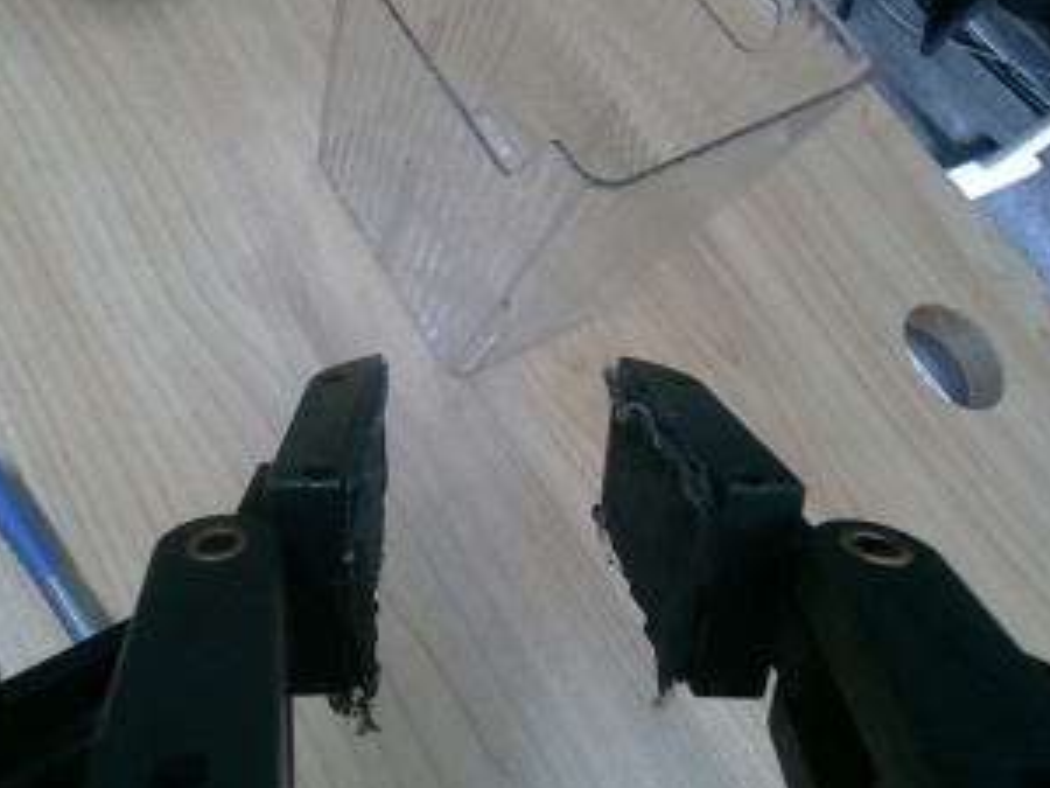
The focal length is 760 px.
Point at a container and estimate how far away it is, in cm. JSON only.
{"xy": [565, 103], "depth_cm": 28.0}
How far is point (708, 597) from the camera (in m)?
0.076
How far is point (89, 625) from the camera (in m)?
0.187
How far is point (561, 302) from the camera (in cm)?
22.7
